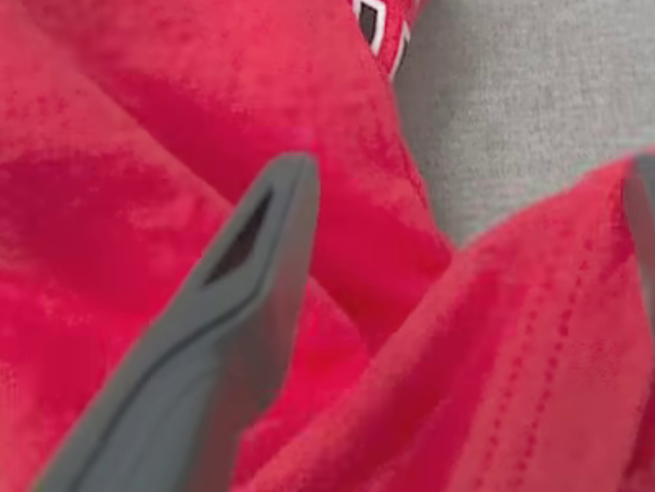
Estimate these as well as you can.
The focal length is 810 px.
distance from camera to pixel (403,458) (millimeters)? Reply in plain English. It's 135 mm away.
What is the depth separation between pixel (362,425) and pixel (9,448), the farther of the two (millimeters)? Reply in plain English. Just about 33 mm.
Which object, pixel (403,486) or pixel (223,432), has more distance to the camera? Reply in plain English. Farther: pixel (403,486)
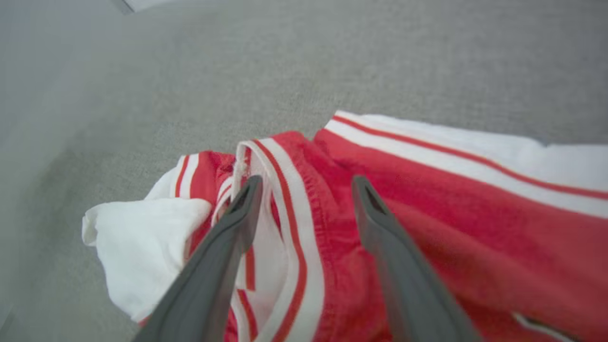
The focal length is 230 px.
distance from camera to pixel (530,30) (millimeters)? Reply in plain English. It's 150 mm away.
Which object, pixel (548,20) or pixel (535,98), has more distance to the camera? Reply in plain English. Farther: pixel (548,20)
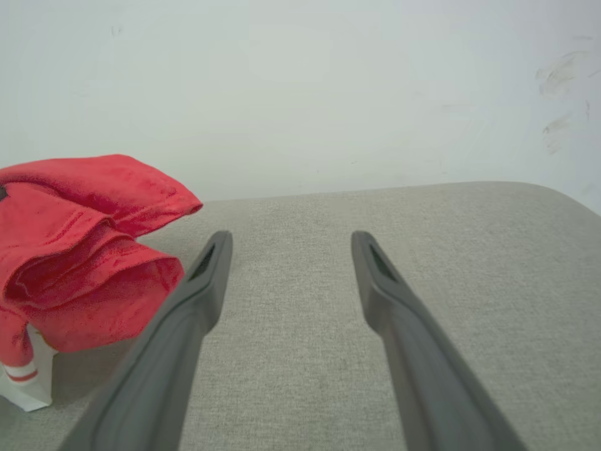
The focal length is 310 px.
distance from camera to pixel (310,101) (millimeters)? Reply in plain English. It's 525 mm away.
Which object, pixel (509,20) or pixel (338,223), has more distance to the camera? Reply in plain English. Farther: pixel (509,20)
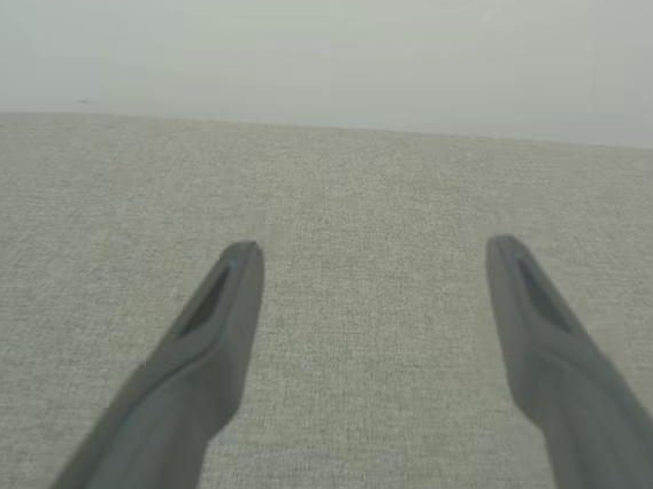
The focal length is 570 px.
distance from camera to pixel (193,443) (millimeters)? Reply in plain English. It's 78 mm away.
Which object, pixel (137,163) or pixel (166,437), has more distance to the camera? Reply in plain English. Farther: pixel (137,163)
